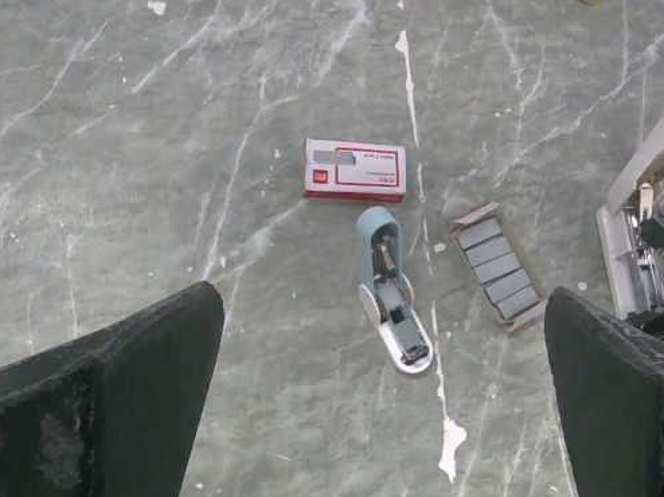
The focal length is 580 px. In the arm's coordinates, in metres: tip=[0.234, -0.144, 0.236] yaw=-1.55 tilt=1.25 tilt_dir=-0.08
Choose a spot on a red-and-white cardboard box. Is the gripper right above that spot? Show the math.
Red-and-white cardboard box: at (356, 171)
Going straight down, the gripper lands at: (288, 378)
Gap right in the image ≈ 0.033 m
Gap up in the image ≈ 0.134 m
Image right, in the arm's axes = (cos(yaw), sin(yaw)) = (cos(-1.55), sin(-1.55)) = (0.021, -1.000)
Image up, in the arm's axes = (-sin(yaw), cos(yaw)) = (1.000, 0.021)
Move = gap right * image right + gap up * image up = 0.033 * (0.021, -1.000) + 0.134 * (1.000, 0.021) = (0.135, -0.030) m
Target = tip + move = (0.234, -0.144) + (0.135, -0.030) = (0.369, -0.174) m
Distance to move = sqrt(0.135^2 + (-0.030)^2) = 0.138 m
Lined up (within 0.02 m)? 0.138 >= 0.02, so no
